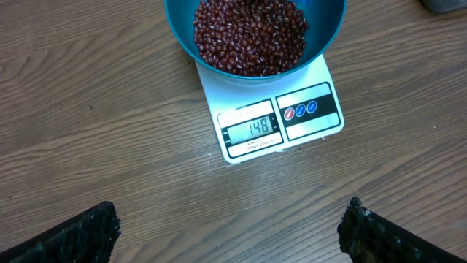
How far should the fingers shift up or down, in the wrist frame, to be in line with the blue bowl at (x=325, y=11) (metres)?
Up: 0.077 metres.
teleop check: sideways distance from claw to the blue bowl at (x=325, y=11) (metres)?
Right: 0.091 metres.
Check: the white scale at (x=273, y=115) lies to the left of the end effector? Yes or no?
No.
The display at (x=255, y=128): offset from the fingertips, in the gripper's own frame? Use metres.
Right: 0.026 metres, down: 0.048 metres and forward: 0.186 metres.
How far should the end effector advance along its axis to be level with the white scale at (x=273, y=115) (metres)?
Approx. 0.193 metres.
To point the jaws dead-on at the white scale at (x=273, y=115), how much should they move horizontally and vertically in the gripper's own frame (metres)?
Right: 0.047 metres and down: 0.035 metres.
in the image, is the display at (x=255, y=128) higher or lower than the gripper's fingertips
Higher.
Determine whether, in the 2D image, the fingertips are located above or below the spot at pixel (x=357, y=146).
Below.
